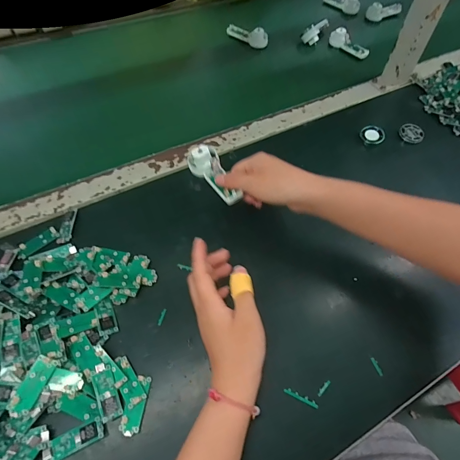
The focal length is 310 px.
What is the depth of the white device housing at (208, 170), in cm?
38.4
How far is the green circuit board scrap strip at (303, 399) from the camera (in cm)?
32.4
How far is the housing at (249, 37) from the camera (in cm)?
66.0
